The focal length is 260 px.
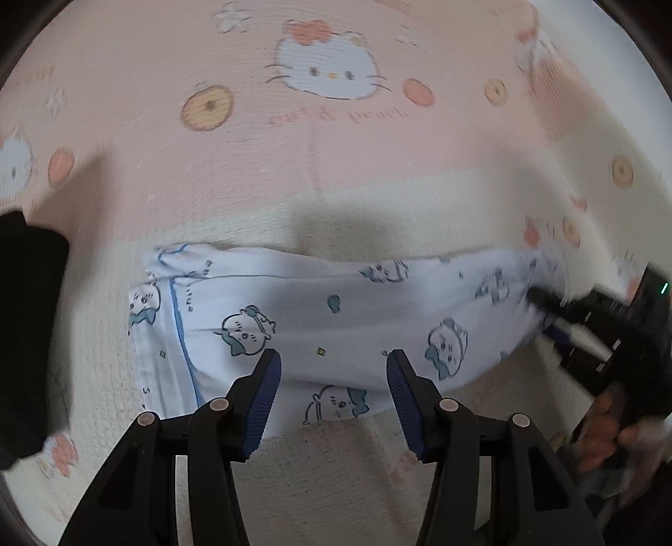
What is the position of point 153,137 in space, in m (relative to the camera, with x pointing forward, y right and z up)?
(0.216, -0.215, 0.176)

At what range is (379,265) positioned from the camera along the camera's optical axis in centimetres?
18.8

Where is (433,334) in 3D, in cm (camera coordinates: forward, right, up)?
(17.7, 7.4, -3.7)

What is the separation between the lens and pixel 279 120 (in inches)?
10.04

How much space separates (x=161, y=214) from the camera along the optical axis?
19.7cm

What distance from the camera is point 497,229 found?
0.24 m

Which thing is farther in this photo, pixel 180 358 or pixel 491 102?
pixel 491 102

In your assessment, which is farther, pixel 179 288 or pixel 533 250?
pixel 533 250

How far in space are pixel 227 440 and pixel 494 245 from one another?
0.27 meters

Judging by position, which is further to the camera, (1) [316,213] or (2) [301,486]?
(1) [316,213]

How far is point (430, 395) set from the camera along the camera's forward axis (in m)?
0.08

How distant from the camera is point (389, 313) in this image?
7.05 inches

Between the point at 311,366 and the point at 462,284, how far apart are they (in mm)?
137

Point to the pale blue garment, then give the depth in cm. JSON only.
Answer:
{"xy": [336, 319], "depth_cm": 17.0}

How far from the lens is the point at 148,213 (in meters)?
0.20

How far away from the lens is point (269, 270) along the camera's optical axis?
0.566 ft

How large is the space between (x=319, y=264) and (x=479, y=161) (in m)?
0.29

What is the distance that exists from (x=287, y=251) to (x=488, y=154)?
34.5 centimetres
